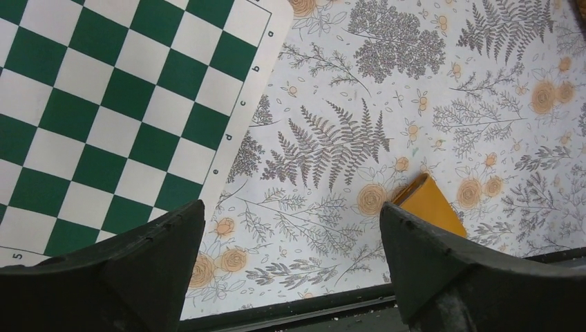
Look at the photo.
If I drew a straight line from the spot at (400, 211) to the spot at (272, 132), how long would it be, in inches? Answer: 8.2 in
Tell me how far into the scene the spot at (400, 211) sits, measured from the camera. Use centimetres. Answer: 12.3 cm
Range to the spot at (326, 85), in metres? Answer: 0.321 m
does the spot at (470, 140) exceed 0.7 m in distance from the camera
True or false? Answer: false
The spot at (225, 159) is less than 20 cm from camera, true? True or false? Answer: false
